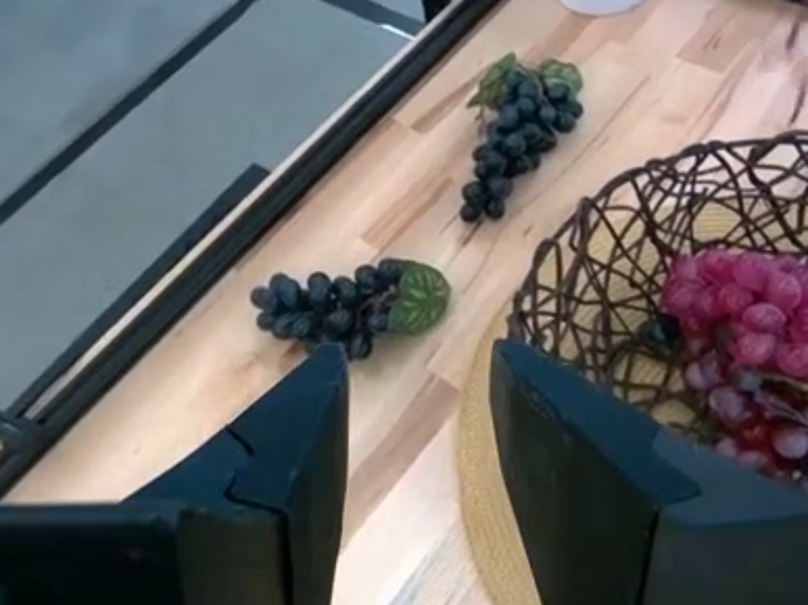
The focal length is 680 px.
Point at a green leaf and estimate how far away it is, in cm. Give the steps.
Position in the image: (424, 288)
Edges: (409, 333), (432, 268)
Apparent size = √((432 − 409)² + (333 − 268)²) = 69 px
True size ≈ 5.0 cm
Depth = focal length × true size / apparent size = 680 × 5.0 / 69 = 49.3 cm
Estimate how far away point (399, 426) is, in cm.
47.3
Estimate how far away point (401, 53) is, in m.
0.655
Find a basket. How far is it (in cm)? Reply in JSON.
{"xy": [804, 195], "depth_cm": 41.6}
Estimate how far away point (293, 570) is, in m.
0.062
